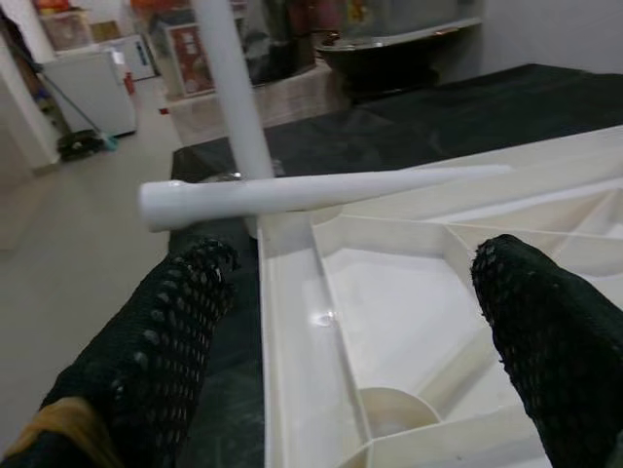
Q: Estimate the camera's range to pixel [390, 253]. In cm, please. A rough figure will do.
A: 34 centimetres
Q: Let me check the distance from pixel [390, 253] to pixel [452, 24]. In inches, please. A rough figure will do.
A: 34 inches
